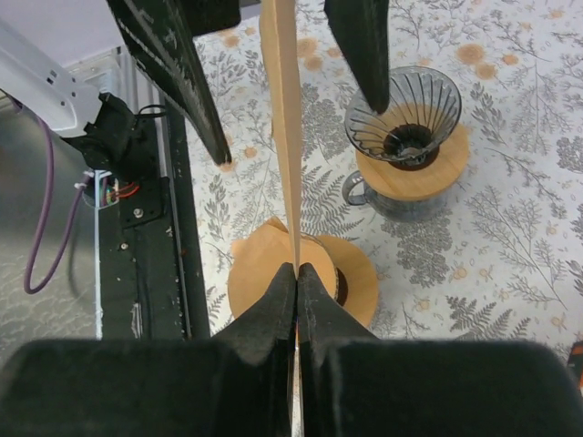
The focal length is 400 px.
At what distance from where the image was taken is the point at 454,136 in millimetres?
422

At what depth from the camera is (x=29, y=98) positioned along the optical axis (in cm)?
45.3

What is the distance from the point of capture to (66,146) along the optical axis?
0.712 m

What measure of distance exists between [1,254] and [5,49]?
1.246 feet

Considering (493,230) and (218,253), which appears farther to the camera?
(218,253)

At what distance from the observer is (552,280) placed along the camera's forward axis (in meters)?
0.440

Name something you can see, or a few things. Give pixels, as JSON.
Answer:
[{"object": "flat brown paper coffee filter", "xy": [281, 109]}]

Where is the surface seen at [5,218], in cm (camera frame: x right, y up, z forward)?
(-48.9, 0.1, 67.9)

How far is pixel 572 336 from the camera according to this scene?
0.414m

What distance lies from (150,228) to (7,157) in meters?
0.368

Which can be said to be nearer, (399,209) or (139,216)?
(399,209)

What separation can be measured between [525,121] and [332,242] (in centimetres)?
33.0

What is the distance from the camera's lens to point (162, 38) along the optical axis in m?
0.157

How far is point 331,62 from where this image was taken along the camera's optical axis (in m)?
0.643

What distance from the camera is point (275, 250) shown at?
0.349 metres

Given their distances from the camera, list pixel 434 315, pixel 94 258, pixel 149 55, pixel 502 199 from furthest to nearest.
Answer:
pixel 94 258 > pixel 502 199 > pixel 434 315 > pixel 149 55

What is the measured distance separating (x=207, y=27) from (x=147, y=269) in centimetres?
43.4

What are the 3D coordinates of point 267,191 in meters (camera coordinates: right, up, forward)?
(-0.035, 0.039, 0.577)
